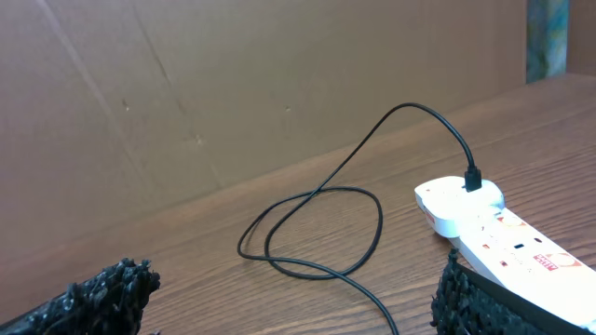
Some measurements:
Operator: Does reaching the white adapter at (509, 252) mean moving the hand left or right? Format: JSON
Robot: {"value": "right"}
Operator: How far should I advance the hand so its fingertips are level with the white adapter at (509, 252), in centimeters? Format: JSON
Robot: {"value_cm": 13.4}
